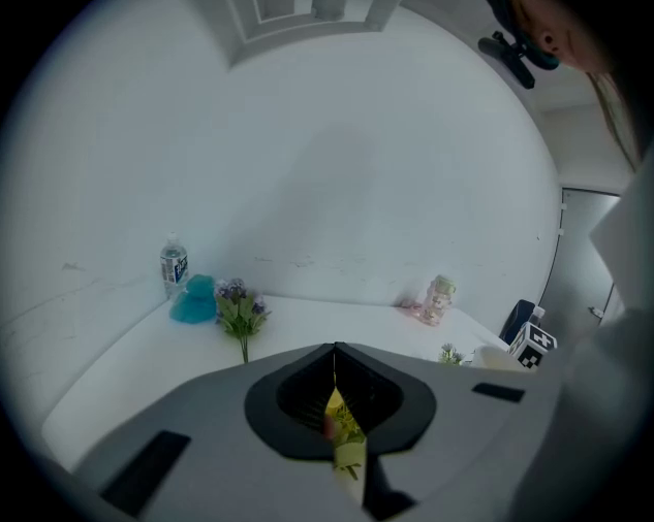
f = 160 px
> Report the depth value at pixel (306, 331).
roughly 38.2 centimetres
> Could you check which is nearer to the camera, pixel (415, 155) or pixel (384, 340)?
pixel (384, 340)
> Which of these two is further from the camera: pixel (447, 177), pixel (253, 302)?
pixel (447, 177)
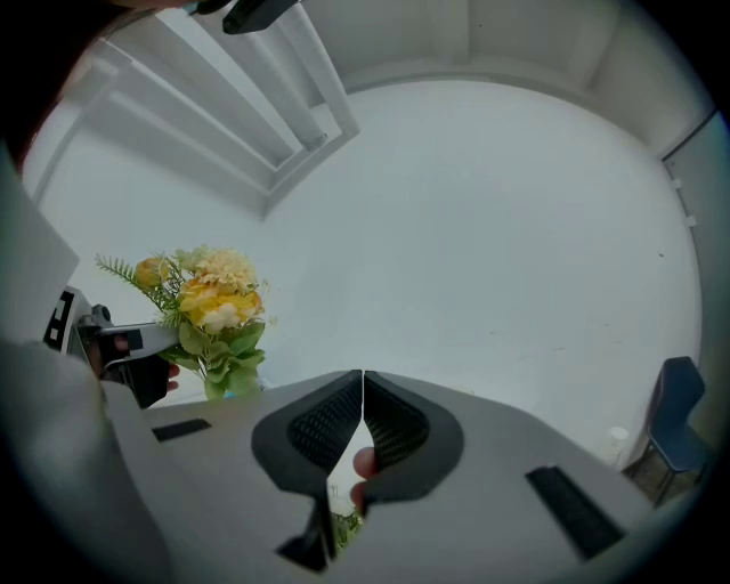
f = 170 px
> Report the depth value at pixel (522, 278).
roughly 45.4 centimetres
> Could you check which is nearer to the camera, pixel (313, 272) or pixel (440, 278)?
pixel (440, 278)
> Which of these two is further from the camera: pixel (309, 316), pixel (478, 273)?
pixel (309, 316)
